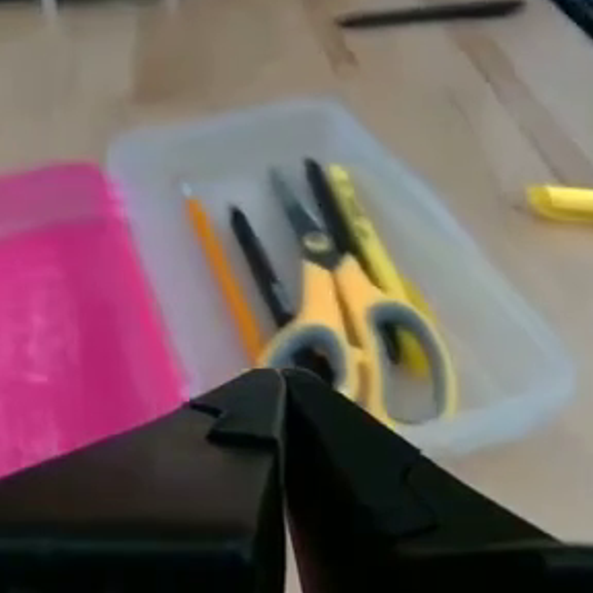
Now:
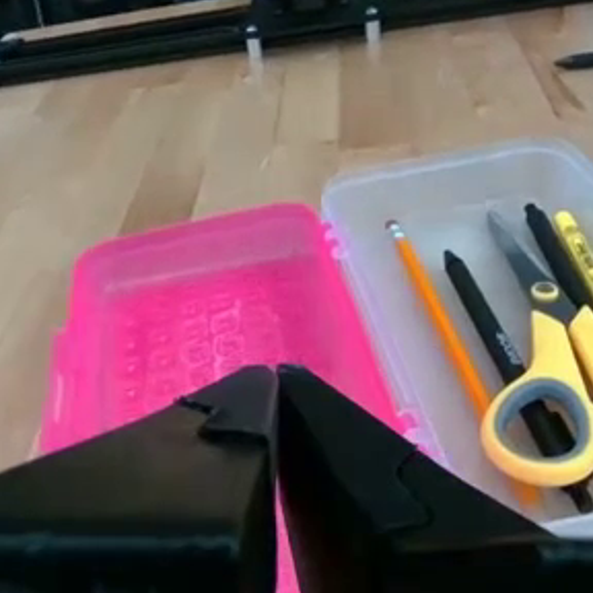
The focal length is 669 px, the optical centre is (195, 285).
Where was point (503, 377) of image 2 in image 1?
[276, 324]
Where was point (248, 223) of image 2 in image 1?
[32, 183]
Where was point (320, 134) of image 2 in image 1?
[111, 89]
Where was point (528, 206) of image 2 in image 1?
[306, 161]
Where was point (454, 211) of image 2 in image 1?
[239, 166]
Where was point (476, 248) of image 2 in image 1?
[259, 202]
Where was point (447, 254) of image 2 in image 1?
[233, 209]
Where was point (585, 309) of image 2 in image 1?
[349, 257]
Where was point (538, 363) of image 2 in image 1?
[306, 310]
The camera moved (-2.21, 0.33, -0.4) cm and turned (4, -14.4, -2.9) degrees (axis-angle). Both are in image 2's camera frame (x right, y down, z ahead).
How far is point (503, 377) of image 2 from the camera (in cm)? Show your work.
Same point in image 1: (276, 324)
Lens distortion: small
Corrected for the turn = (276, 324) rotated by (-4, 14.4, 2.9) degrees = (454, 384)
Shift in x = 454 - 503 = -49 px
Pixels from centre = 454 - 195 = 259 px
Depth = (focal length · move right - pixels from centre · move ahead) / shift = (669 · (-2.21) - 259 · (-0.4)) / (-49) = (-1478.49 - (-103.6)) / (-49) = -1374.89 / (-49) = 28.1 cm
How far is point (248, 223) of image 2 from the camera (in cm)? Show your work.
Same point in image 1: (32, 183)
Lens distortion: small
Corrected for the turn = (32, 183) rotated by (-4, 14.4, 2.9) degrees = (208, 229)
Shift in x = 208 - 248 = -40 px
Pixels from centre = 208 - 195 = 13 px
Depth = (focal length · move right - pixels from centre · move ahead) / shift = (669 · (-2.21) - 13 · (-0.4)) / (-40) = (-1478.49 - (-5.2)) / (-40) = -1473.29 / (-40) = 36.8 cm
